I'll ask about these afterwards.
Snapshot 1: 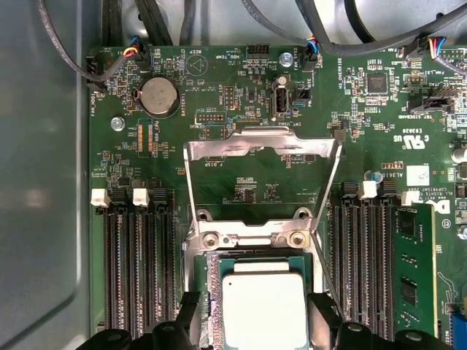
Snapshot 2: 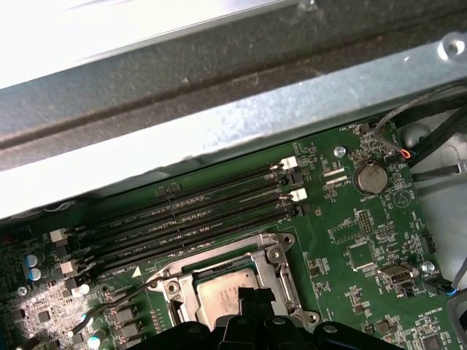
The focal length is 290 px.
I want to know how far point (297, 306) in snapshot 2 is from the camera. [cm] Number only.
19

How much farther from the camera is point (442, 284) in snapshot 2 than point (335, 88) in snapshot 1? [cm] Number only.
3

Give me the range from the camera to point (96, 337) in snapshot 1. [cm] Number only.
9

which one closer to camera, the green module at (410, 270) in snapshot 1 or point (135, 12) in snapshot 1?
green module at (410, 270) in snapshot 1

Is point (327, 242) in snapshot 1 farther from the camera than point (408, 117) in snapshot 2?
Nope

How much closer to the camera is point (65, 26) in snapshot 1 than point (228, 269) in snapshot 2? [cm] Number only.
5

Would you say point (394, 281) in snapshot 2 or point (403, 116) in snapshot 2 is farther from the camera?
point (403, 116) in snapshot 2

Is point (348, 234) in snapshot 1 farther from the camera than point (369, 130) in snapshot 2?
Nope

